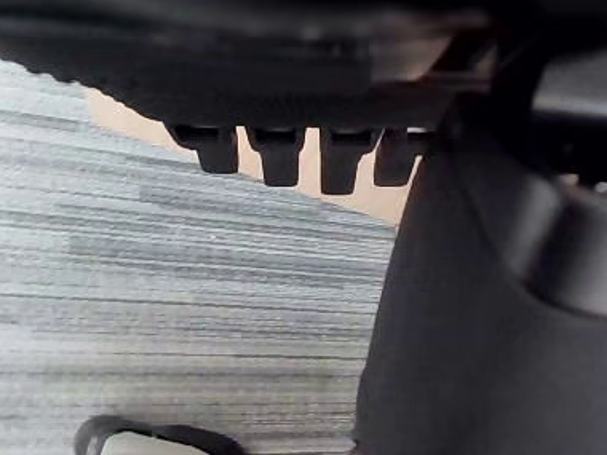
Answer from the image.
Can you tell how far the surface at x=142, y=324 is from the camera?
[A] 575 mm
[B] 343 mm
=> [A] 575 mm
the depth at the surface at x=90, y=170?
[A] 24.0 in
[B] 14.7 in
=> [A] 24.0 in
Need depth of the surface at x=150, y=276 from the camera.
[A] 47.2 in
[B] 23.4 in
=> [B] 23.4 in
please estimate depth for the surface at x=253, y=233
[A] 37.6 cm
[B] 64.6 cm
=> [B] 64.6 cm
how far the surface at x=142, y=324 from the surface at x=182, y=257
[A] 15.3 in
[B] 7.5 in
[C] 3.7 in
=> [C] 3.7 in
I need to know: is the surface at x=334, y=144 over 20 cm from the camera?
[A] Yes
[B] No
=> [B] No
